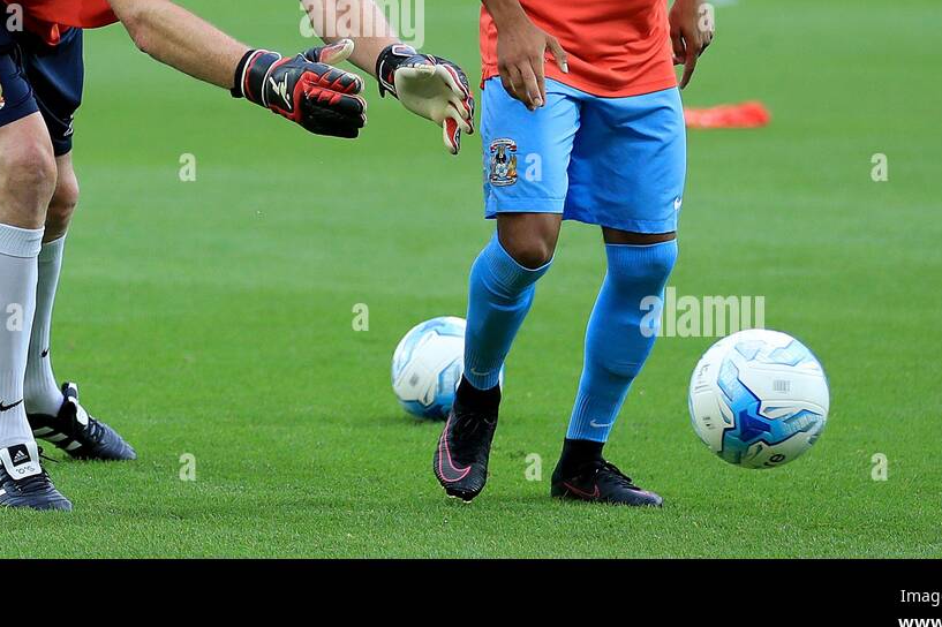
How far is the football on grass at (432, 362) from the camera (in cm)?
740.6
